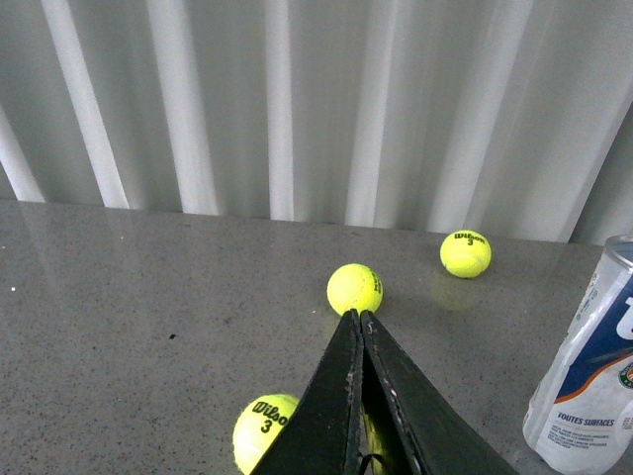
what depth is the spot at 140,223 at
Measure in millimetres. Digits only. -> 657
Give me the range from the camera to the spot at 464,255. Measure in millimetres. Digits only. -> 546
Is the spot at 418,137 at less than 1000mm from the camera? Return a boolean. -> true
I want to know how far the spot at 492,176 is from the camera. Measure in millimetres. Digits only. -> 632
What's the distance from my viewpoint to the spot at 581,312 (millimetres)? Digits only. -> 282
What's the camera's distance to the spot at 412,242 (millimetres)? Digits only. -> 658
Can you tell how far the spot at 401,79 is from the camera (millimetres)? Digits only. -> 550
